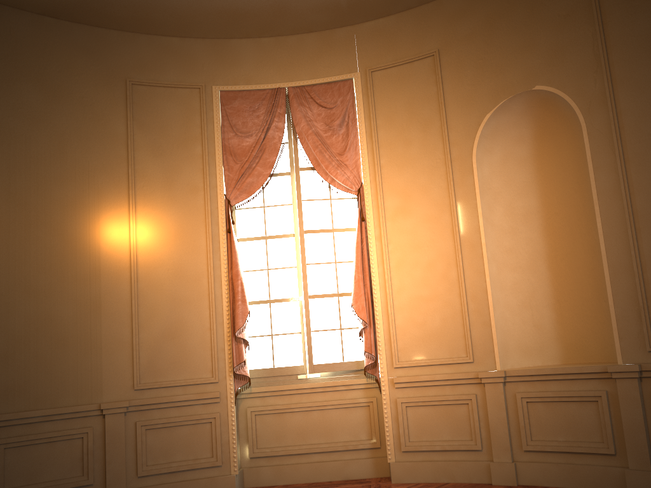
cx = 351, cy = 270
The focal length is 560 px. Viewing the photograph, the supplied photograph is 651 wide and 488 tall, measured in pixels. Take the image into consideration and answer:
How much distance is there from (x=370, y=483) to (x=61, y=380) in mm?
2691

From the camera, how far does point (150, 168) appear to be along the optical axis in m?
5.14

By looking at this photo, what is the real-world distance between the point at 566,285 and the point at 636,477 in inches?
62.7

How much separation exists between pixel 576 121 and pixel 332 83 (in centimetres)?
227

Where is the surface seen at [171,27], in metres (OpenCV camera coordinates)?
(-1.68, -2.27, 5.26)

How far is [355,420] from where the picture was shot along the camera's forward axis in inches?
204

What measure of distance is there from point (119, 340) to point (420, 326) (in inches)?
102

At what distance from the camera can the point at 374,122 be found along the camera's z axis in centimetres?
526

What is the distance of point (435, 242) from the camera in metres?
4.96

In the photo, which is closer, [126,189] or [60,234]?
[60,234]

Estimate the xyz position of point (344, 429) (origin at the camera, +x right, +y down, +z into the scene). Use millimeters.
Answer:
(-67, 1469, 5178)

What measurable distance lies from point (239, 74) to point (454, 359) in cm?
338

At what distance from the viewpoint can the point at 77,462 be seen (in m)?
4.50

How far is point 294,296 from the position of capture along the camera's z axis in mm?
5376

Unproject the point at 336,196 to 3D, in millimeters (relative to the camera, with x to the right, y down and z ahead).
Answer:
(-144, -716, 5455)

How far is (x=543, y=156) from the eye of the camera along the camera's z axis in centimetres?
497

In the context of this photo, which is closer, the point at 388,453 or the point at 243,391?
the point at 388,453

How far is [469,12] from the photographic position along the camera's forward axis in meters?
5.00

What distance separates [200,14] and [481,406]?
424cm

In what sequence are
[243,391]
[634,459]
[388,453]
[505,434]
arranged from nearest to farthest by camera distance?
[634,459]
[505,434]
[388,453]
[243,391]

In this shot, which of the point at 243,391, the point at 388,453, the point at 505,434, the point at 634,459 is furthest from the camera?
the point at 243,391

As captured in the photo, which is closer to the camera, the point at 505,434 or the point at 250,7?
the point at 505,434

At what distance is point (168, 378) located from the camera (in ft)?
16.0
